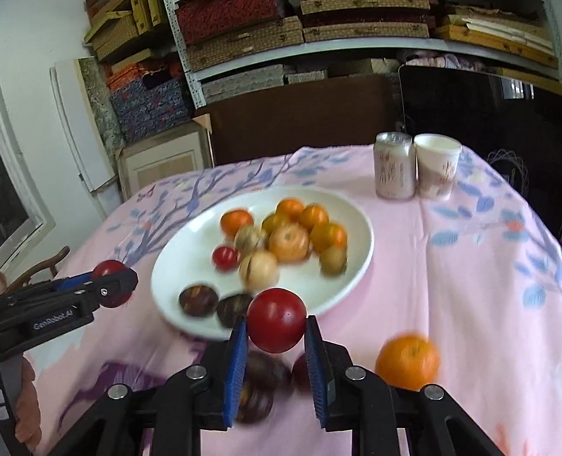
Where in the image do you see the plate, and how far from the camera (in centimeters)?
(354,231), 29.0 centimeters

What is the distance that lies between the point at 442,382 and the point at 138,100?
168.8cm

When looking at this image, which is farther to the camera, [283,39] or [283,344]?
[283,39]

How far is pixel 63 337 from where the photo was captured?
0.845ft

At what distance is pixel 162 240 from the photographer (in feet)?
1.34

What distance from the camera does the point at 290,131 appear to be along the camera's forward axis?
111.2 cm

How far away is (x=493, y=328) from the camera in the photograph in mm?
159

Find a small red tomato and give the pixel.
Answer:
[276,323]

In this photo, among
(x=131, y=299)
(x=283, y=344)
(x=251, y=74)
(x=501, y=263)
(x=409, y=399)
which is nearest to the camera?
(x=409, y=399)

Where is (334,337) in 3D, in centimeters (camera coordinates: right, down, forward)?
(4.7, 9.3, 20.9)

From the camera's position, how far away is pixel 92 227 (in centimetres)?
121.7

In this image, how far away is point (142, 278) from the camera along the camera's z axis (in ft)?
1.10

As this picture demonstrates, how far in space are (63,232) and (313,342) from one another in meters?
1.47

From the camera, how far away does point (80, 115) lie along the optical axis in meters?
1.06

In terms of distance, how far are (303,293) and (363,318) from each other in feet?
0.21

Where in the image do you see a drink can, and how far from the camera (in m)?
[394, 165], 0.339 m

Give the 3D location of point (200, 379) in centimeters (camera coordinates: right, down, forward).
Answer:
(-2.4, 4.5, 6.6)

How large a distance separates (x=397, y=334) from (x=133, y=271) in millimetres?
228

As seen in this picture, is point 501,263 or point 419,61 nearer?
point 501,263

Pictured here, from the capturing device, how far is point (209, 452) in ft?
0.45

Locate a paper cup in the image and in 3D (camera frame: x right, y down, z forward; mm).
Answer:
(436, 165), at (212, -92, 309)
